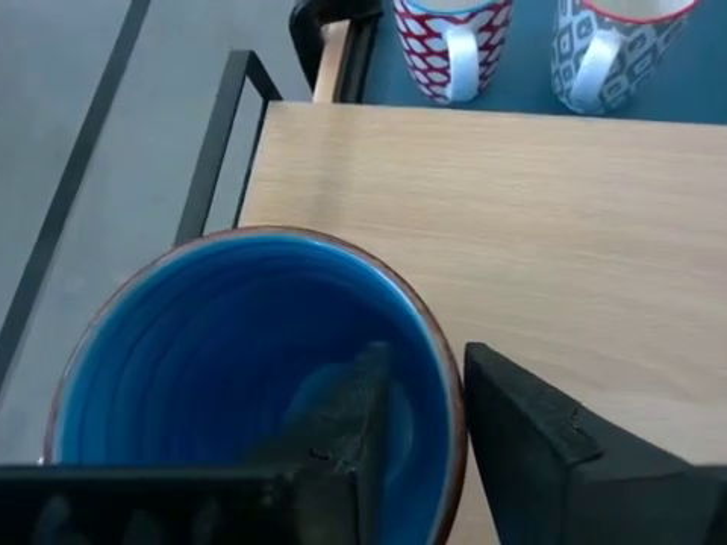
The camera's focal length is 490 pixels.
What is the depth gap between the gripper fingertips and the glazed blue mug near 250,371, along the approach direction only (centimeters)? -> 2.1 cm
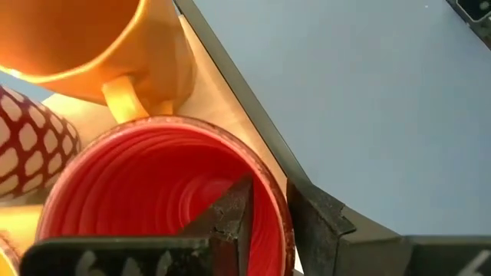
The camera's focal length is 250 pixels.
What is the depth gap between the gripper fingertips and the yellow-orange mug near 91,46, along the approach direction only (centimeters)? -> 7.5 cm
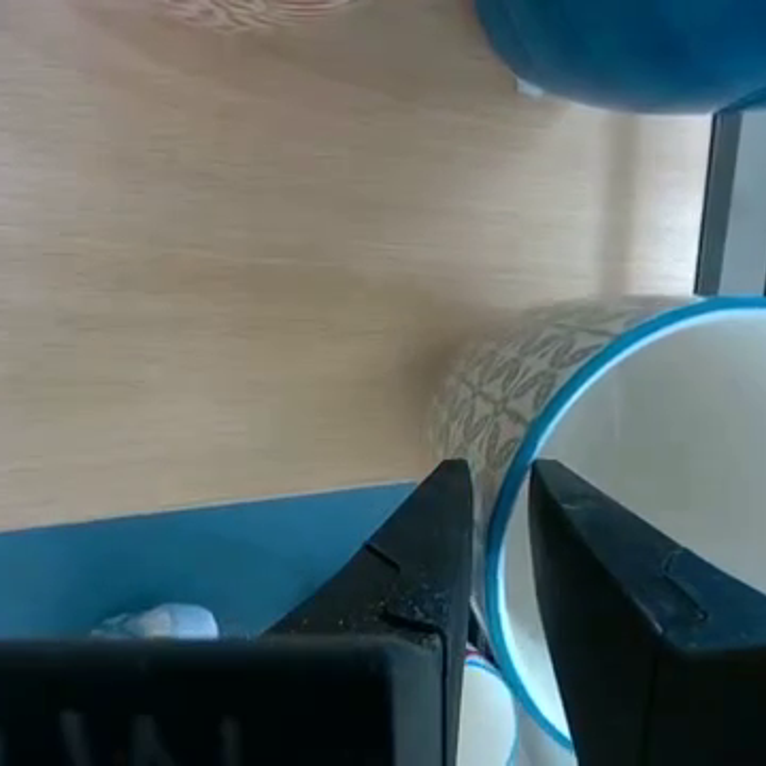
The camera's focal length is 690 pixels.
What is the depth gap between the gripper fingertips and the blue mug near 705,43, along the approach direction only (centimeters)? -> 4.8 cm
